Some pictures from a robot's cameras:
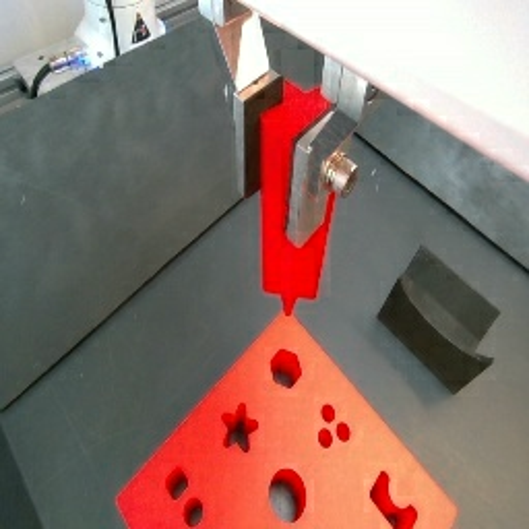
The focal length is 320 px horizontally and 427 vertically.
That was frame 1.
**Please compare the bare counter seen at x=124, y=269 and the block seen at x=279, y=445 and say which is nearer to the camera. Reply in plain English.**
Closer: the block

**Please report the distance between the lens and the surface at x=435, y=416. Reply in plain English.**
Close to 39.9 centimeters.

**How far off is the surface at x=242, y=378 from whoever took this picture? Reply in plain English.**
35.4 centimeters, roughly.

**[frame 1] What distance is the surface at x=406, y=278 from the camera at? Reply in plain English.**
The camera is 48.1 centimeters from the surface at x=406, y=278.

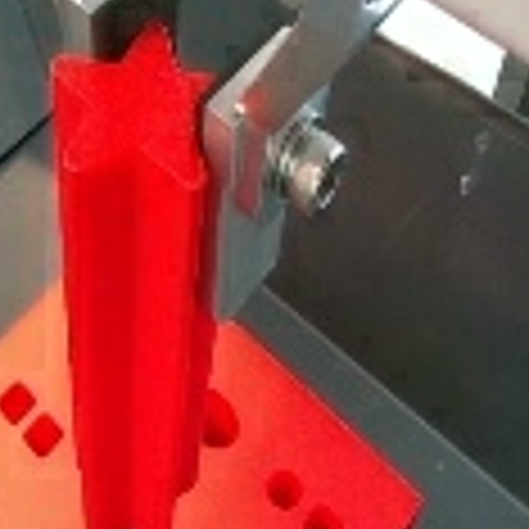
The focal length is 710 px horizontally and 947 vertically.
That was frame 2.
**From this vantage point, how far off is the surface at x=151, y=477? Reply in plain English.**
About 16.3 centimeters from the camera.

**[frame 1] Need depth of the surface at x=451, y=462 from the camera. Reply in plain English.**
It's 37.5 centimeters away.

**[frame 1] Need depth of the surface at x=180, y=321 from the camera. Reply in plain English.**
I'd estimate 43.4 centimeters.

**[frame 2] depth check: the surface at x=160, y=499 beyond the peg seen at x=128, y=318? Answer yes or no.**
yes

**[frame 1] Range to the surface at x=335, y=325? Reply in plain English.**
About 44.7 centimeters from the camera.

